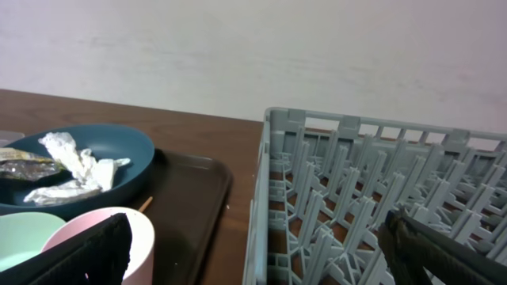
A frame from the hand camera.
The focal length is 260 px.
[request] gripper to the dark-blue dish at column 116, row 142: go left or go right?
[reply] left
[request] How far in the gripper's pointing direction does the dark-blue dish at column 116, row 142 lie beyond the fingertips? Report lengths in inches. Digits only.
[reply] 12.2
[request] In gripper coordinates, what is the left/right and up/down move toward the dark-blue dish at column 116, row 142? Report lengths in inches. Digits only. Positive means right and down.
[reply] [-8.8, 4.2]
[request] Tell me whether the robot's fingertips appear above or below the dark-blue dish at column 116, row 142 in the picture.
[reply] below
